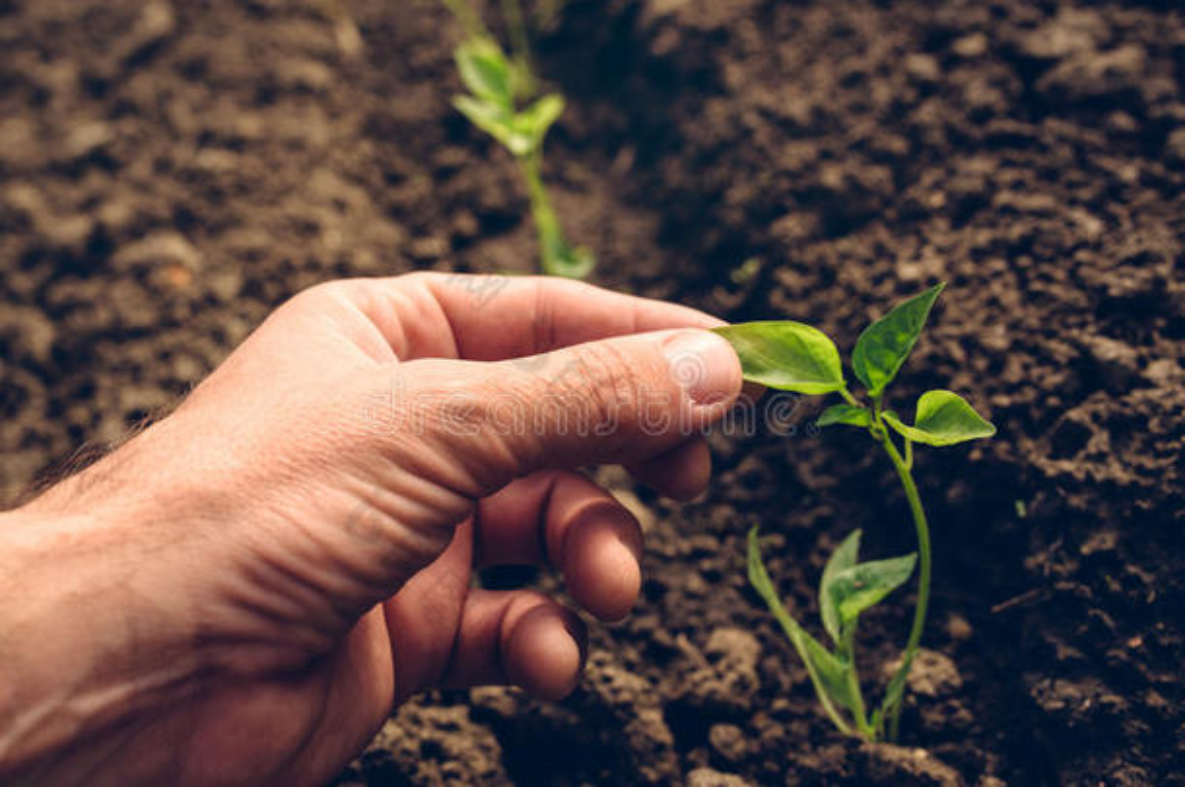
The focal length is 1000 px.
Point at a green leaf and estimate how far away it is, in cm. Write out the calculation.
Pixel: (803, 642)
Endpoints: (748, 533), (849, 733)
Apparent size = √((849 − 748)² + (733 − 533)²) = 224 px
True size ≈ 4.2 cm
Depth = focal length × true size ÷ apparent size = 1000 × 4.2 ÷ 224 = 18.8 cm
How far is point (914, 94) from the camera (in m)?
0.266
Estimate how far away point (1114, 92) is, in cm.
24.2
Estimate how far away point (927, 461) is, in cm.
21.9
